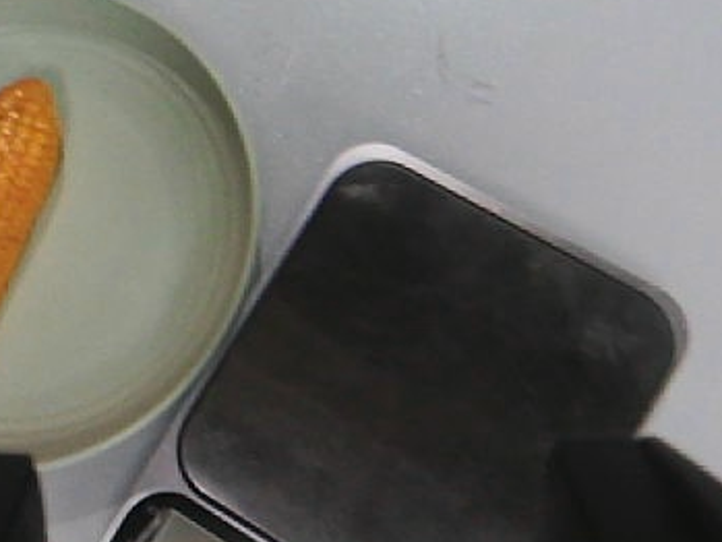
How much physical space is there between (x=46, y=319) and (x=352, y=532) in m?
0.15

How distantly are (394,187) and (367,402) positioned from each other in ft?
0.26

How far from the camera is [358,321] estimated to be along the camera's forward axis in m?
0.36

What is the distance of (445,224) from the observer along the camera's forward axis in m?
0.37

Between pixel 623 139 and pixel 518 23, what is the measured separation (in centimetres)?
6.3

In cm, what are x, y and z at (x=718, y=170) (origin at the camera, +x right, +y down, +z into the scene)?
(13.7, -3.9, 41.0)

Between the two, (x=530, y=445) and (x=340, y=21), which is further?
(x=340, y=21)

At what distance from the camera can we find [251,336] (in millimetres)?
365

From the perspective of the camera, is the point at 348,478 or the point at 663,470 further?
the point at 348,478

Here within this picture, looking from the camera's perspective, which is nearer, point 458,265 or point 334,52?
point 458,265

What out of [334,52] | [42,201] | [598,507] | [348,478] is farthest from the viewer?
[334,52]

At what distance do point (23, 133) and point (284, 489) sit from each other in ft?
0.54

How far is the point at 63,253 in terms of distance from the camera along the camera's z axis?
40.2 centimetres

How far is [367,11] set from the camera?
42.1 cm

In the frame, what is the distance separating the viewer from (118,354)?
395 mm

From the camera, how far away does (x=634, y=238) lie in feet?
1.33

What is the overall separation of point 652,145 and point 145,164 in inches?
7.89

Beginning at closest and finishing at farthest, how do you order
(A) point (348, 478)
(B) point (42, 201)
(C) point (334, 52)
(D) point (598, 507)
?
(D) point (598, 507) → (A) point (348, 478) → (B) point (42, 201) → (C) point (334, 52)

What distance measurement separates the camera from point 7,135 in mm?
371

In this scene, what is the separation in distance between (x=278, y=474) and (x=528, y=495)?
3.38 inches

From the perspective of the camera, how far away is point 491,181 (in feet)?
1.34

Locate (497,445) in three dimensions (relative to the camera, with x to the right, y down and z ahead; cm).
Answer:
(4.6, 6.0, 35.9)

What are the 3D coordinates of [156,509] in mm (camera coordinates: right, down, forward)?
(-75, 88, 371)
